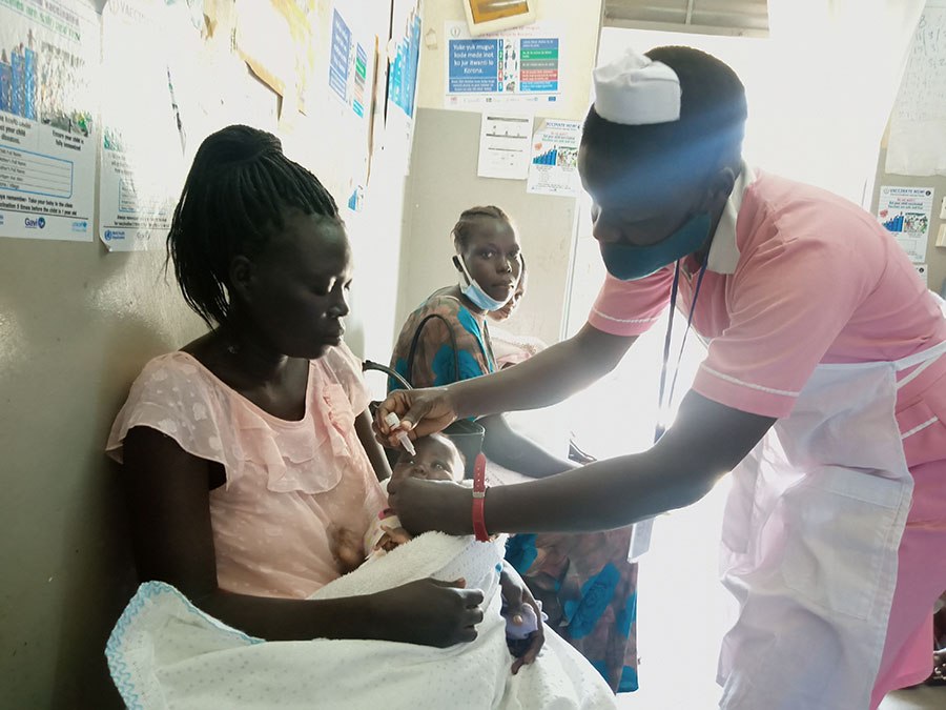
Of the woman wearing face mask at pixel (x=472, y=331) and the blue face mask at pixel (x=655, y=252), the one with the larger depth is the woman wearing face mask.
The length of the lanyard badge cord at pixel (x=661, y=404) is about 0.51 meters.
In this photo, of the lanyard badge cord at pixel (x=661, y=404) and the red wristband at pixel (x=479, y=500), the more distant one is the lanyard badge cord.
